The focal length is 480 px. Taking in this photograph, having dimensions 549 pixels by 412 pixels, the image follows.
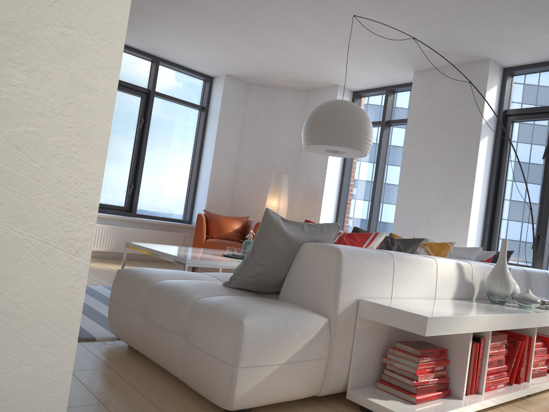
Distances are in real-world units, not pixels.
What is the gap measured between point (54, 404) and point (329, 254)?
6.32ft

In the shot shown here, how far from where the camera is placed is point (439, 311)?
2158 mm

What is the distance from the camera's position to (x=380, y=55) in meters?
5.77

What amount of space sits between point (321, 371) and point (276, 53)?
16.3 ft

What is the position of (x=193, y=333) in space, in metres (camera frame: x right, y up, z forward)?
(-0.34, -0.54, 2.02)

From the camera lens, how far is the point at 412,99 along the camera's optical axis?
6.12 m

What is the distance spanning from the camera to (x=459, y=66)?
5.68 m

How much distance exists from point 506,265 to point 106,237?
5.10m

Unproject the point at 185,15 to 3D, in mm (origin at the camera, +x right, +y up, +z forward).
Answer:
(-1011, 2171, 5416)

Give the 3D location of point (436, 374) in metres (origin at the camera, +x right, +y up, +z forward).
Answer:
(0.77, -0.80, 2.26)

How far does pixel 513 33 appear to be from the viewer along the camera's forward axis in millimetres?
4726

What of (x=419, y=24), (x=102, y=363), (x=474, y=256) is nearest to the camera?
(x=102, y=363)

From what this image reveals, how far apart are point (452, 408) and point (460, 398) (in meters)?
0.18

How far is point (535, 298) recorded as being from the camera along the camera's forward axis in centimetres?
283

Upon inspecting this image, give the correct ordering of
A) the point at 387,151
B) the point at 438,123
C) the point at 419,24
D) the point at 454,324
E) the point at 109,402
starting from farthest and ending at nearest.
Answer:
the point at 387,151 > the point at 438,123 > the point at 419,24 > the point at 454,324 > the point at 109,402

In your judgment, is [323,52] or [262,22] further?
[323,52]

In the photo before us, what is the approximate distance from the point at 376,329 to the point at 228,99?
19.1 ft

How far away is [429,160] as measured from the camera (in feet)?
19.1

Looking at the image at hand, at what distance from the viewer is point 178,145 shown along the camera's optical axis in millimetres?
7502

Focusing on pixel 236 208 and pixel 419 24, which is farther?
pixel 236 208

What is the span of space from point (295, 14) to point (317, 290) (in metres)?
3.68

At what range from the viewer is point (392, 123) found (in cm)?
680

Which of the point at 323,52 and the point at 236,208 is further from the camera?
the point at 236,208
